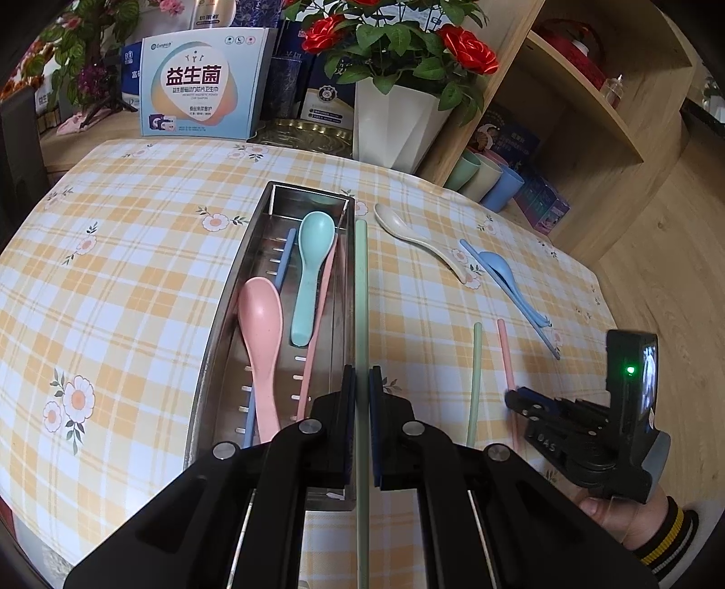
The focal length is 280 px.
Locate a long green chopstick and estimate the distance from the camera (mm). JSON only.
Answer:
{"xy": [361, 290], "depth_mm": 157}

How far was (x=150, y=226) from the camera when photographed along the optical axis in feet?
0.774

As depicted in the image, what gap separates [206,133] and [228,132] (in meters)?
0.048

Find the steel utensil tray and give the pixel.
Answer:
[225,359]

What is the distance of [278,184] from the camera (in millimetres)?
271

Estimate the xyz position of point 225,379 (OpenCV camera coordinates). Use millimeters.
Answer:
(-99, 57, 182)

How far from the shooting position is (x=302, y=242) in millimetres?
270

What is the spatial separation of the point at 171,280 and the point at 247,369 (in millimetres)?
113

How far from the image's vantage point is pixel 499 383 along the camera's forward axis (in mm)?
258

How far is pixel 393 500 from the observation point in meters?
0.165

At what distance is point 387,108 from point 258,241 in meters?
0.283

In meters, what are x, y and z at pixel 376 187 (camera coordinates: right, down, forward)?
(0.024, -0.173, 0.399)

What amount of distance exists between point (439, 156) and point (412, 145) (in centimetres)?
6.4

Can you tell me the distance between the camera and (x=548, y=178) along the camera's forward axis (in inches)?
24.61

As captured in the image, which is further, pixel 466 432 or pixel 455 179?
pixel 455 179

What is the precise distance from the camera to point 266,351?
0.187 metres

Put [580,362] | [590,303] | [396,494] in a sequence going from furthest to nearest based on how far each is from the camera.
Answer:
[590,303], [580,362], [396,494]

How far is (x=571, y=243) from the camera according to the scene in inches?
21.66

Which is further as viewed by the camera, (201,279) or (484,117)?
(484,117)
